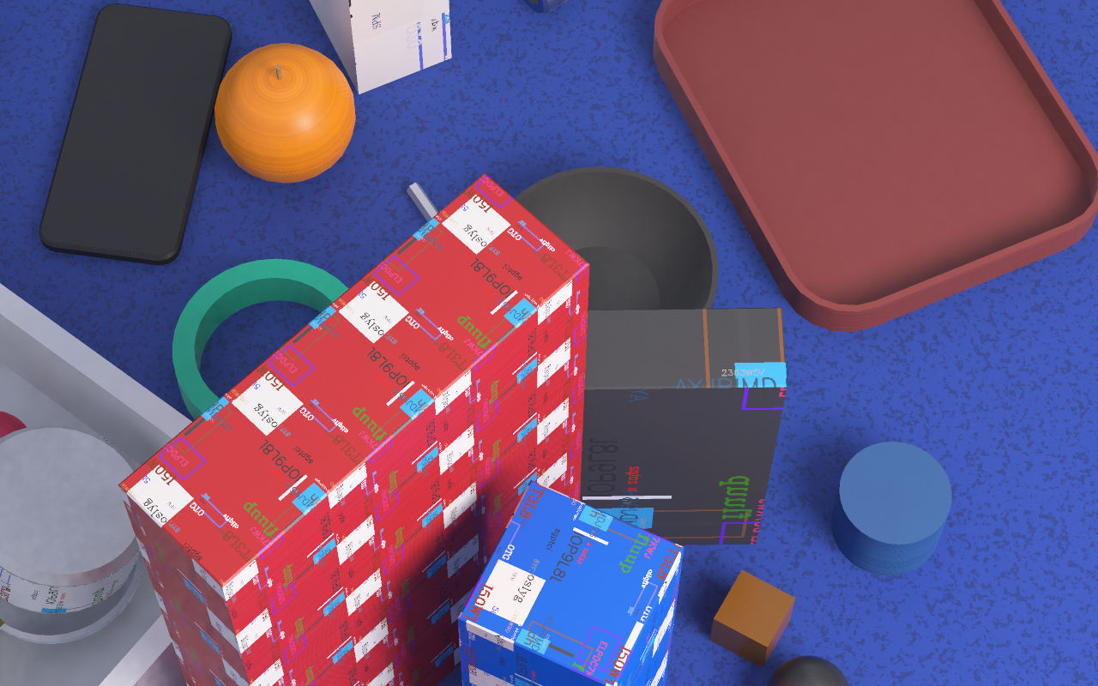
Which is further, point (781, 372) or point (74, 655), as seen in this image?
point (74, 655)

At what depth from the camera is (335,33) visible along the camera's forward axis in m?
1.368

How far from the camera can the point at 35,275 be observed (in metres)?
1.326

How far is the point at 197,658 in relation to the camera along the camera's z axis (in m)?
1.079

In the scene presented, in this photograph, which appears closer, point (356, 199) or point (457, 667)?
point (457, 667)

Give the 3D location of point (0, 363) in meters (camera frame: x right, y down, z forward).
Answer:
(-0.275, 0.010, 1.300)

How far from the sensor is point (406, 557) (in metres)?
1.068

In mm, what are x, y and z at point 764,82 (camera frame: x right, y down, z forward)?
(115, -138, 1379)

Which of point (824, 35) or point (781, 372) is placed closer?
point (781, 372)

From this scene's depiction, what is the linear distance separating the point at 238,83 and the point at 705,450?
0.323 meters

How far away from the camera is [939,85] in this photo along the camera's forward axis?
4.524 feet

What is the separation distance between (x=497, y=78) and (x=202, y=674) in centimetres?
41.9

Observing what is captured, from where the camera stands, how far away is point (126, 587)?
48.39 inches

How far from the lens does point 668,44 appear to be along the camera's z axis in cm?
139.0

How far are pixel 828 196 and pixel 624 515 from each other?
22.7 cm

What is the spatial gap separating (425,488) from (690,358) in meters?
0.147

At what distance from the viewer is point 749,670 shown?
123.1 cm
